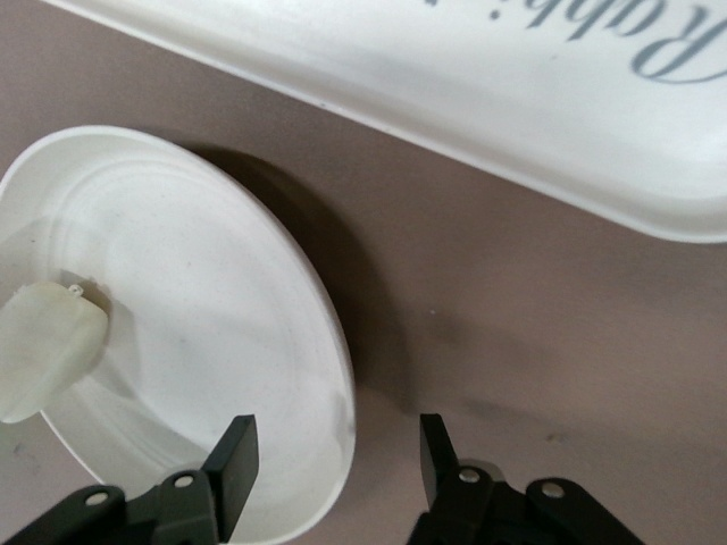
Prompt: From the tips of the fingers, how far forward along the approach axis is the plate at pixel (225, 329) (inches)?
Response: 1.5

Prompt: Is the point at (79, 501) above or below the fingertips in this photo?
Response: below

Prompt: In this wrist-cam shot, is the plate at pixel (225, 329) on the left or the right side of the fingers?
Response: left

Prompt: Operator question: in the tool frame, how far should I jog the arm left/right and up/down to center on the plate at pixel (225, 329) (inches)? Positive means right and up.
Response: -2.1, 1.2

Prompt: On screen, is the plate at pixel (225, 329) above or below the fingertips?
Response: above

